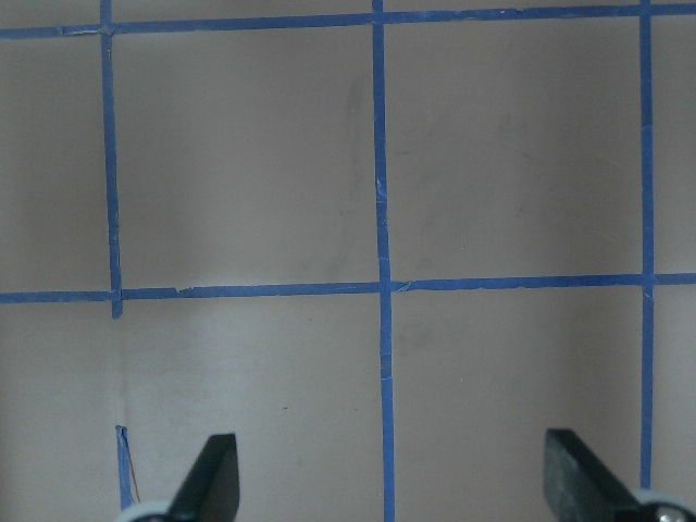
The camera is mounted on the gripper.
> Estimate the camera's range to the surface at column 50, row 390. Roughly is fine. Write numbers in words.
Forty-seven centimetres.
> Camera-to-surface at column 668, row 69 range? Roughly is fine. Write numbers in words.
Forty-five centimetres.
> Of the surface at column 375, row 101 and the surface at column 191, row 493, which one is farther from the camera?
The surface at column 375, row 101.
> From this vantage point, how far off is the surface at column 568, row 159? Roughly is fine. Write numbers in words.
Forty-five centimetres.
> the depth at the surface at column 335, row 82? Roughly is fine. Write numbers in words.
Forty-five centimetres.
